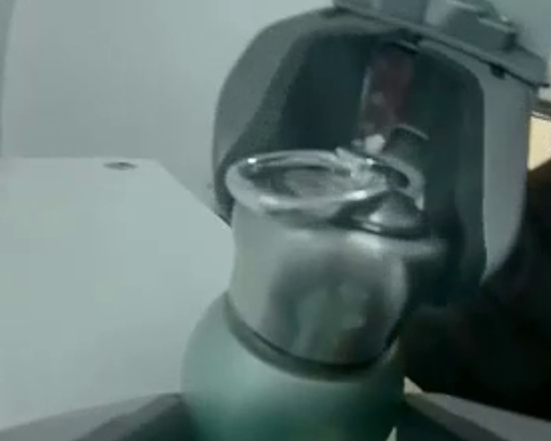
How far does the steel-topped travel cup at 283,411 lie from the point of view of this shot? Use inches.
Around 2.3 inches.
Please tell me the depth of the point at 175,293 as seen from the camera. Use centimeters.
Depth: 25.8 centimeters.
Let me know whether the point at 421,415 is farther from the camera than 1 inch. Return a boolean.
True
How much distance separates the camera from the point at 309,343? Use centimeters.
It's about 5.8 centimeters away.
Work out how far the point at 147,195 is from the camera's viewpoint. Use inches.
Somewhere near 18.4 inches.
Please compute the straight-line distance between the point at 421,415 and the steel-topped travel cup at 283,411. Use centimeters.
Approximately 3.9 centimeters.
